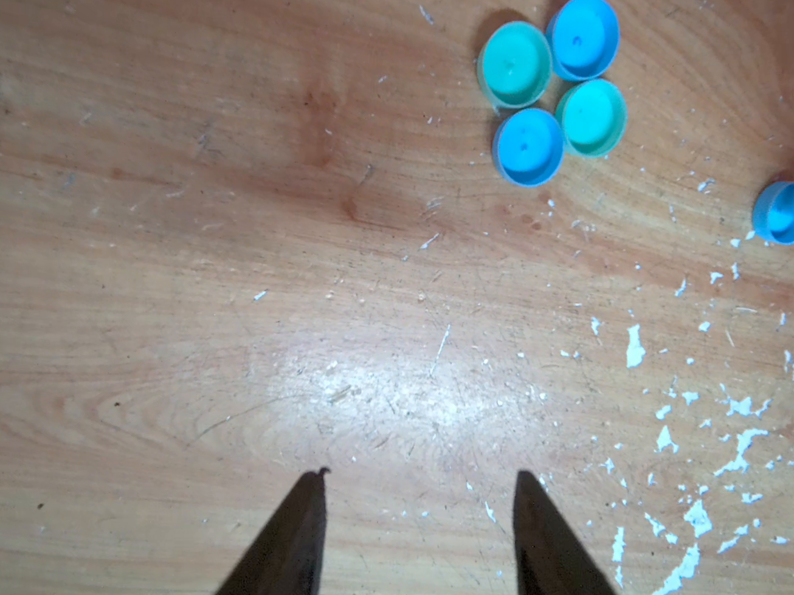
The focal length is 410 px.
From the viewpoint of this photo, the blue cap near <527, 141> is 15.7 cm away.
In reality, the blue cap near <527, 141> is 2.7 cm wide.
